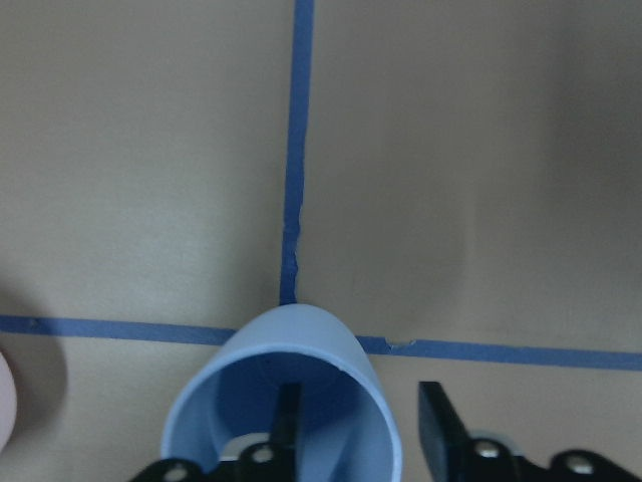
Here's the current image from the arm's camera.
Operator: From where this photo was taken, how far away is pixel [135, 93]? In m, please.
Robot: 0.240 metres
Operator: Need depth of pixel [507, 71] from the camera. In m, please.
Robot: 0.235 metres
Operator: Tell me how far into the scene pixel [3, 244] sits, measured from the camera. In m, please.
Robot: 0.250 metres
